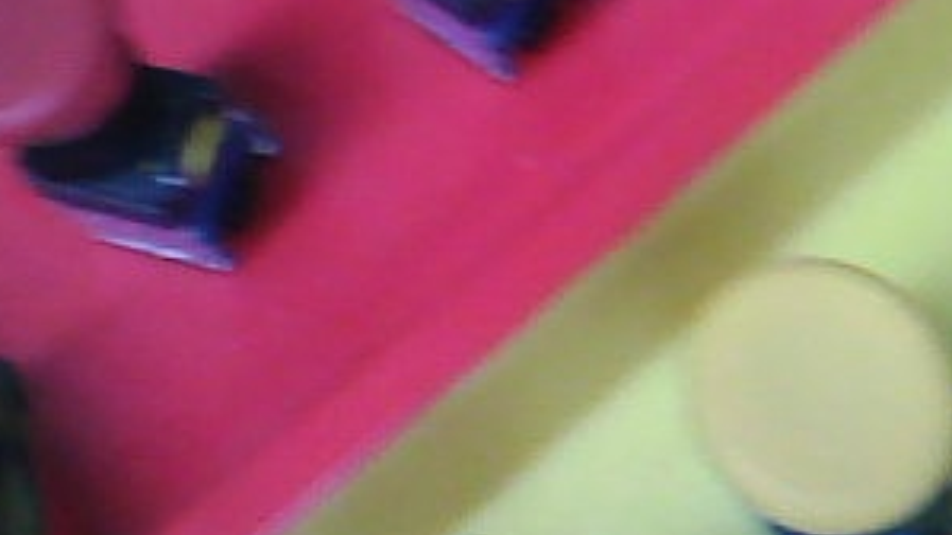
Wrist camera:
Width-wise, the yellow button located at <832, 421> comes in at 3.6 centimeters.
Relative to the camera, the yellow button located at <832, 421> sits at a depth of 21.6 centimeters.
